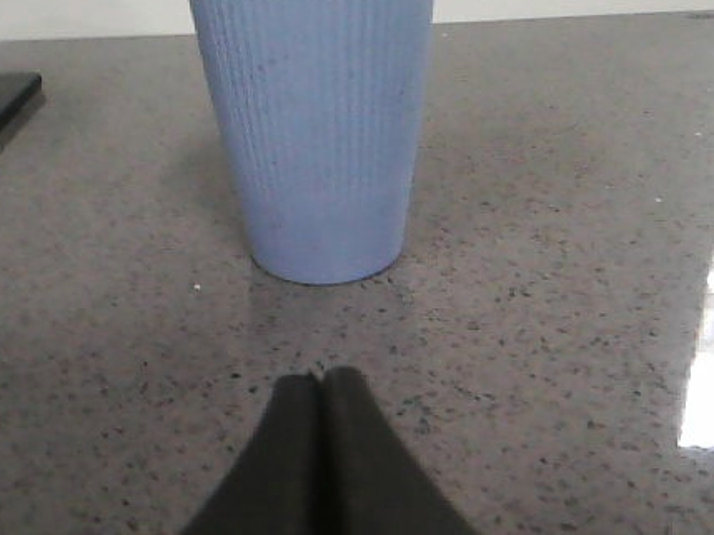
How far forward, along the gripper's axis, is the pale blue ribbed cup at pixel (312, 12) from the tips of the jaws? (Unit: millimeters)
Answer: 127 millimeters.
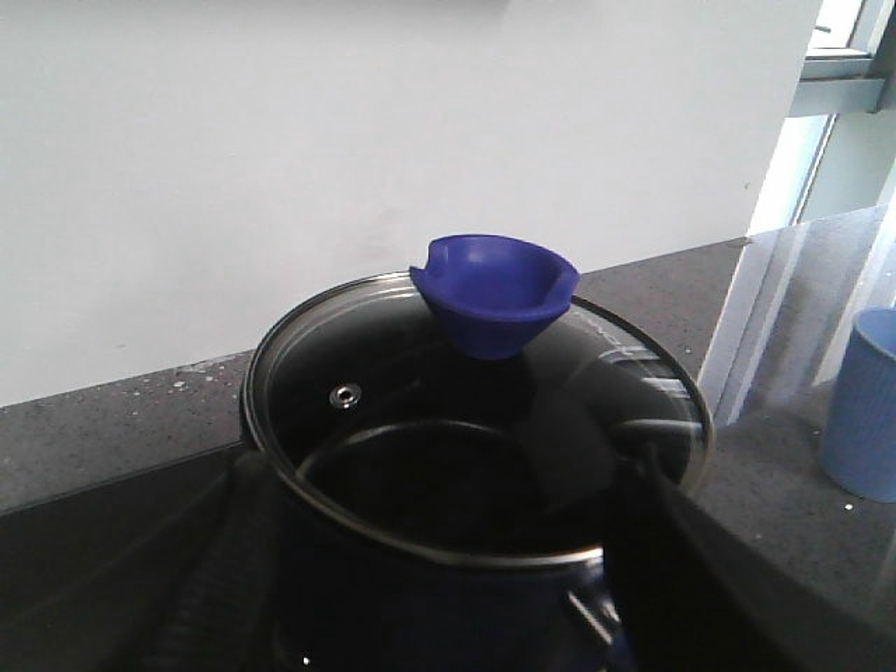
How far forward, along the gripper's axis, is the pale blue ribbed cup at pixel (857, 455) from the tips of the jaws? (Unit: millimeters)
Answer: 281 millimeters.
